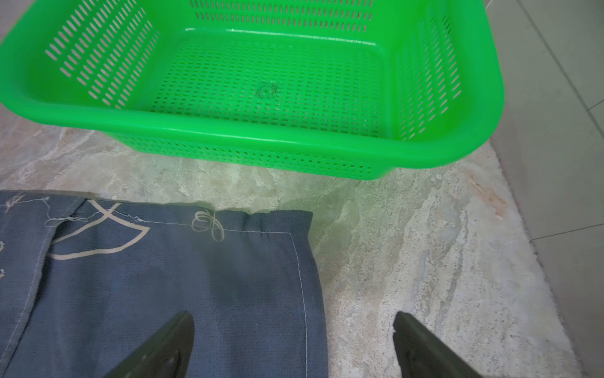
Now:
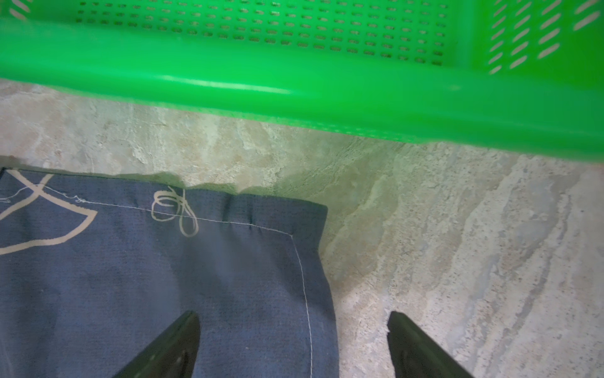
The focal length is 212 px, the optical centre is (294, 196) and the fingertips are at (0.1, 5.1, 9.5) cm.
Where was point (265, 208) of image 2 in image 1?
[272, 219]
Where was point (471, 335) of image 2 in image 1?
[419, 308]
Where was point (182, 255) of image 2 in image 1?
[211, 256]
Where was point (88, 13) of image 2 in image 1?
[159, 107]
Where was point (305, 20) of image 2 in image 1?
[295, 113]
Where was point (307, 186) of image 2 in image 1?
[299, 208]
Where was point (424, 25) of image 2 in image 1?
[365, 117]
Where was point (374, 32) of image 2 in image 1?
[336, 120]
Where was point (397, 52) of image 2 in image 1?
[350, 130]
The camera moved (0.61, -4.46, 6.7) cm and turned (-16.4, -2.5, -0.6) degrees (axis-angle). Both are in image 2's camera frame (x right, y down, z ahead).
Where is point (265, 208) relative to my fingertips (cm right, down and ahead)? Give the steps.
Same point in image 1: (272, 219)
Lens distortion: small
Corrected for the turn = (272, 219) rotated by (16.4, 2.5, 0.6) degrees = (281, 158)
Shift in y = 158 − 208 = -50 px
Pixels from centre = 158 − 196 = -38 px
Depth = (focal length × move down − pixels from centre × move ahead) / shift = (212 × (-4.46) − (-38) × 6.7) / (-50) = (-945.52 − (-254.6)) / (-50) = -690.92 / (-50) = 13.8 cm
Right of the camera = (x − centre x) × depth / focal length = (265 − 294) × 13.8 / 212 = -1.9 cm
Down from the camera = (y − centre y) × depth / focal length = (208 − 196) × 13.8 / 212 = 0.8 cm
From the fingertips = (right, down, depth) − fingertips = (-1.9, 0.8, 13.8) − (0.1, 5.1, 9.5) = (-2.0, -4.3, 4.3) cm
Between the fingers? no
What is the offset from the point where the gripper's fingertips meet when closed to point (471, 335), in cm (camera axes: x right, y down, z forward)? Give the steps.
Same point in image 1: (419, 308)
Lens distortion: small
Corrected for the turn = (419, 308) rotated by (16.4, 2.5, 0.6) degrees = (418, 242)
Shift in y = 242 − 335 = -93 px
Pixels from centre = 242 − 196 = 46 px
Depth = (focal length × move down − pixels from centre × move ahead) / shift = (212 × (-4.46) − 46 × 6.7) / (-93) = (-945.52 − 308.2) / (-93) = -1253.72 / (-93) = 13.5 cm
Right of the camera ≈ 11.3 cm
Down from the camera ≈ 8.3 cm
From the fingertips = (right, down, depth) − fingertips = (11.3, 8.3, 13.5) − (0.1, 5.1, 9.5) = (11.2, 3.2, 4.0) cm
Between the fingers? no
